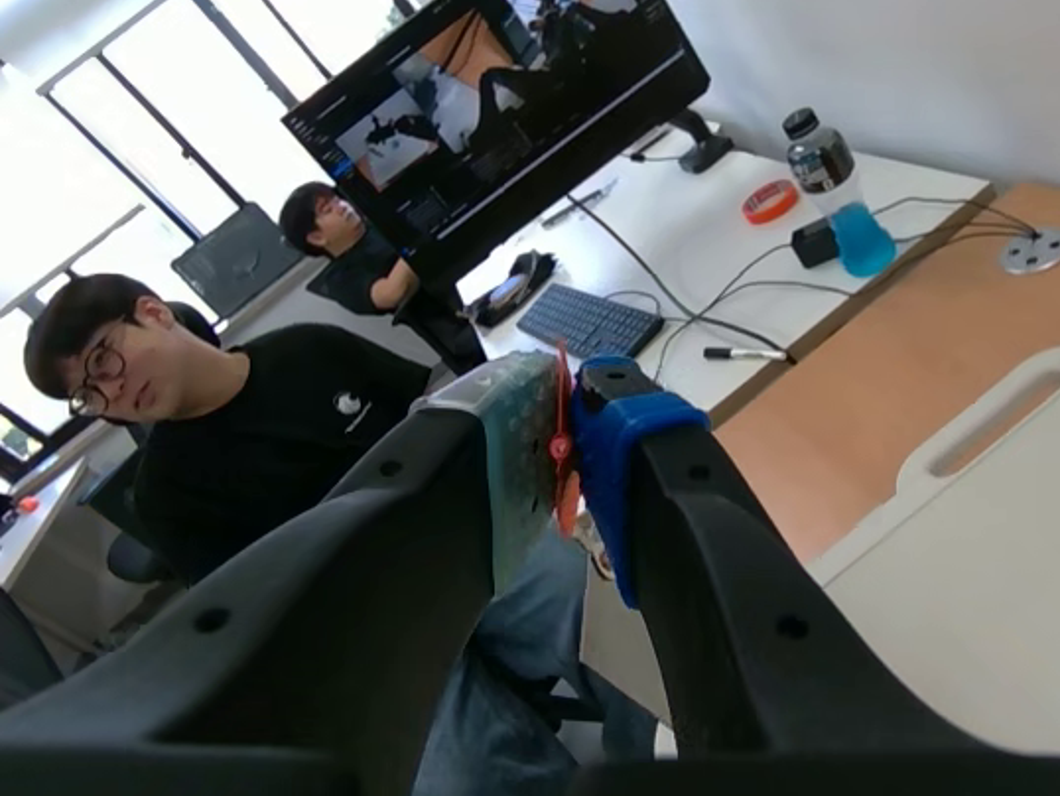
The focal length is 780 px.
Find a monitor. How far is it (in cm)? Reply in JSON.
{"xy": [497, 101], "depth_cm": 124.5}
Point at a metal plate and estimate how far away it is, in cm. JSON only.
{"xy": [1027, 255], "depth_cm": 84.9}
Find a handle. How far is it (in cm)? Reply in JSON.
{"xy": [1053, 367], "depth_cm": 45.3}
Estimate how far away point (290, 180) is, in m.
3.162
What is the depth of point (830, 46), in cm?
112.9
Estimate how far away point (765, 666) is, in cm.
6.1
